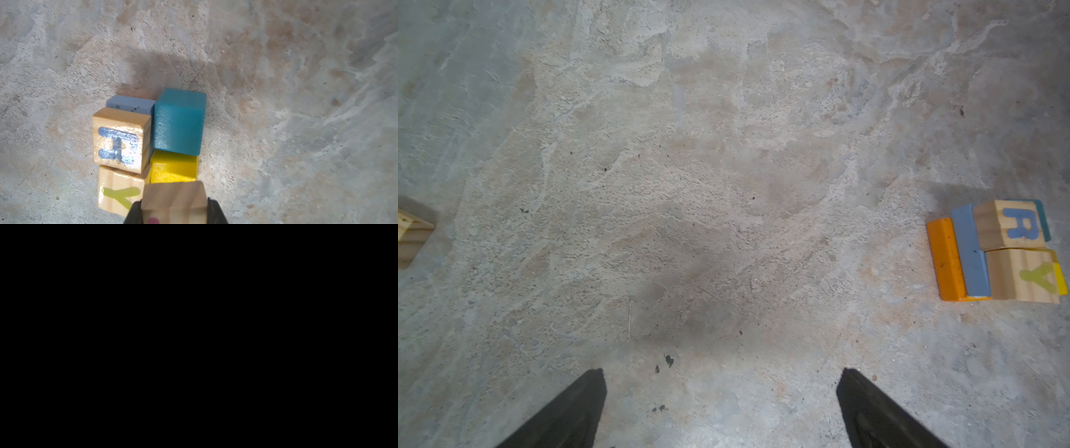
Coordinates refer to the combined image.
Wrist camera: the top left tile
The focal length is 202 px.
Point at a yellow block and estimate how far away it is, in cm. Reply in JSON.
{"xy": [172, 167], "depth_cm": 12.6}
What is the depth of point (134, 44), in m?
0.14
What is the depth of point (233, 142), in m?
0.15
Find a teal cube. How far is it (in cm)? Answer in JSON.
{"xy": [179, 122], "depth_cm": 11.7}
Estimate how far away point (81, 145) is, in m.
0.17
